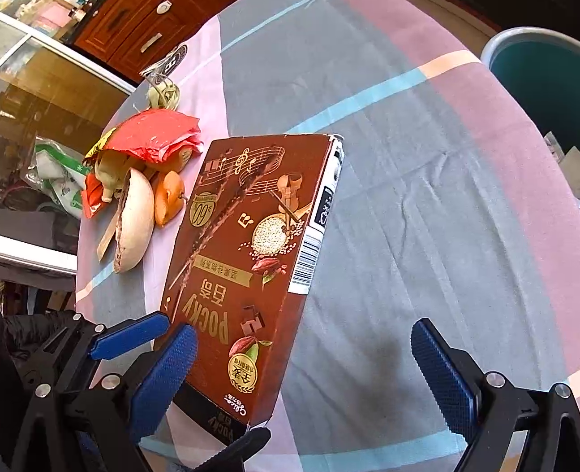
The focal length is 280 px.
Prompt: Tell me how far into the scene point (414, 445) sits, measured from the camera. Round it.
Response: 10 cm, roughly.

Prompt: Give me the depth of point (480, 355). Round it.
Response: 10 cm.

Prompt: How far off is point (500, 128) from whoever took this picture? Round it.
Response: The depth is 12 cm.

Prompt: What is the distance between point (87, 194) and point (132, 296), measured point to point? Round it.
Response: Close to 19 cm.

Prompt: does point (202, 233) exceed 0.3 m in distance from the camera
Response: No

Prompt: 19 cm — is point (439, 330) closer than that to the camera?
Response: Yes

